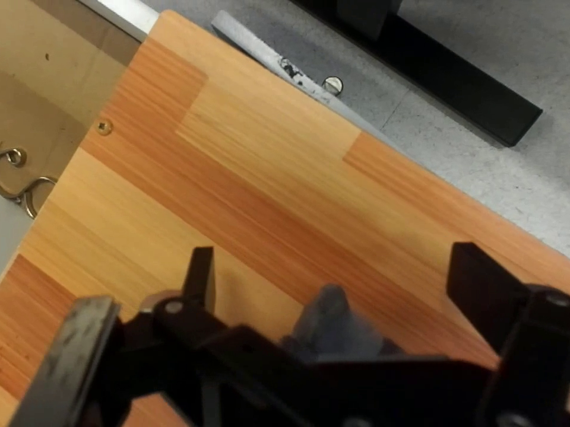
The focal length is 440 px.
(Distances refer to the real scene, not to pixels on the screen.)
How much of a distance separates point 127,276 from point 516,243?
17.1 centimetres

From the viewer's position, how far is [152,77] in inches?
7.99

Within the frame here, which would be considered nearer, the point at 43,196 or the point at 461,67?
the point at 43,196

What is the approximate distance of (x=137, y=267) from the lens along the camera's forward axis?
20.2 cm

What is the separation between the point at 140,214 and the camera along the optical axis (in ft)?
0.66

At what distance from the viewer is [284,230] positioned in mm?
195

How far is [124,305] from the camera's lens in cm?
20.2

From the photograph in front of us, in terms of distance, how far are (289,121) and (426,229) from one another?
0.248ft

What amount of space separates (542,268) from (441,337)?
0.05m

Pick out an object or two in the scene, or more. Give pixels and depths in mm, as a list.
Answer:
- doll (337,332): 182 mm

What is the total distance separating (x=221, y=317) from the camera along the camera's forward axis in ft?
0.65

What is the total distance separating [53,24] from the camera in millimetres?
311

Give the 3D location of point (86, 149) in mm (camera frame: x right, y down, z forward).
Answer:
(-96, -31, 207)

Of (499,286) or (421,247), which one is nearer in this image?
(499,286)

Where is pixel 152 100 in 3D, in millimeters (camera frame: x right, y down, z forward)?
(-62, -53, 203)

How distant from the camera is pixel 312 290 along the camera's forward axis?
0.635 ft

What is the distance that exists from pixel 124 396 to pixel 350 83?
747 millimetres

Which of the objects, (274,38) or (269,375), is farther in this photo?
(274,38)
